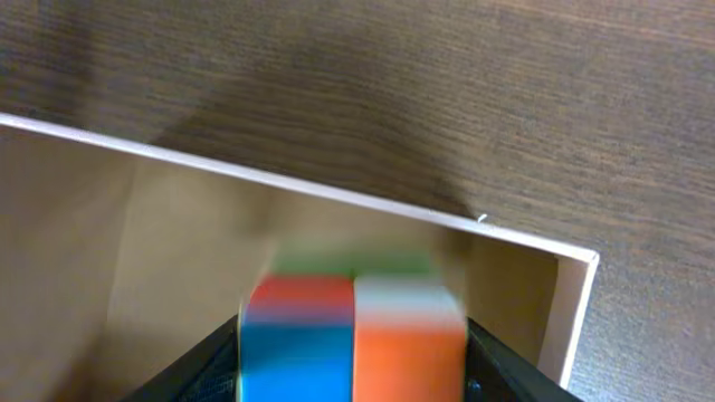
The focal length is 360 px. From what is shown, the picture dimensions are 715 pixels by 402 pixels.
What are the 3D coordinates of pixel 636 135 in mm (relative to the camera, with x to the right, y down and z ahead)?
(141, -32, 179)

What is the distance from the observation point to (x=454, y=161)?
0.609 feet

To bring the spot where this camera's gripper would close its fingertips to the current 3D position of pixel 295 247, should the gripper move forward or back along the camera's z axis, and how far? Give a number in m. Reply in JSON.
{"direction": "forward", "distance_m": 0.095}

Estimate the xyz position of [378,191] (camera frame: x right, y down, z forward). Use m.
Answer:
(0.012, -0.004, 0.188)

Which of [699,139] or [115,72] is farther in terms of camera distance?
[115,72]

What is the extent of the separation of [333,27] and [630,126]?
6.26 inches

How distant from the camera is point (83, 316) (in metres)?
0.192

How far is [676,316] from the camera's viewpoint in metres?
0.177

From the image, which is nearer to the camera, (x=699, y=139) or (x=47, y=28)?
(x=699, y=139)

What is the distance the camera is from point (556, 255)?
0.181 m

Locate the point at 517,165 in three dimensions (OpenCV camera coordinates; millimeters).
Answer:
(83, -17, 183)

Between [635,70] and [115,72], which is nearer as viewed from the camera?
[635,70]

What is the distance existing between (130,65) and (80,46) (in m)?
0.031

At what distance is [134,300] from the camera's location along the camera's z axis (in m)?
0.195

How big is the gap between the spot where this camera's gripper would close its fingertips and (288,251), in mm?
101

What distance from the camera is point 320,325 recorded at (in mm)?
78

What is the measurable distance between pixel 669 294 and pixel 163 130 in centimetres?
27.4

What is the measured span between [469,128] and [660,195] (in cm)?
9.9

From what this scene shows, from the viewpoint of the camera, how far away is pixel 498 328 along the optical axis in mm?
183

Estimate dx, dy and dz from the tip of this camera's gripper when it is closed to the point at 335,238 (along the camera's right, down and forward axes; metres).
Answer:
(-0.009, -0.015, 0.093)

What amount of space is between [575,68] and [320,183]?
0.142 metres

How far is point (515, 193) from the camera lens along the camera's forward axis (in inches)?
7.21

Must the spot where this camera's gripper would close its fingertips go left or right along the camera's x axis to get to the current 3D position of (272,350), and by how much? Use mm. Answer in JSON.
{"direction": "left", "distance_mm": 17}

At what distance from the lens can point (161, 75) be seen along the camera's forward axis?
19.7 cm

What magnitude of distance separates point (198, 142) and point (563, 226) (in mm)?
195
